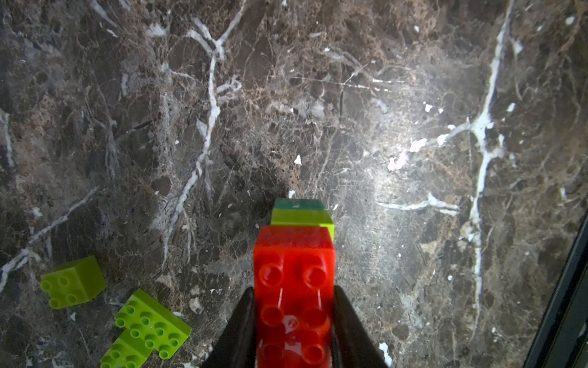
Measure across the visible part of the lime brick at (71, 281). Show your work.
True size ≈ 3.5 cm
Endpoints: (64, 264), (81, 303)
Size in pixels = √((81 - 64)² + (303 - 264)²) = 43 px
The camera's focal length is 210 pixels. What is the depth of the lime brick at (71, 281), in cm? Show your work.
Depth = focal length · true size / size in pixels = 210 · 3.5 / 43 = 17.1 cm
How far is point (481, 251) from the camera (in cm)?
18.7
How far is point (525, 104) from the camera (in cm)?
16.6
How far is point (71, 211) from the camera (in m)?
0.184
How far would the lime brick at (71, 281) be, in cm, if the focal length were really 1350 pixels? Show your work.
Depth = focal length · true size / size in pixels = 1350 · 3.5 / 43 = 109.9 cm
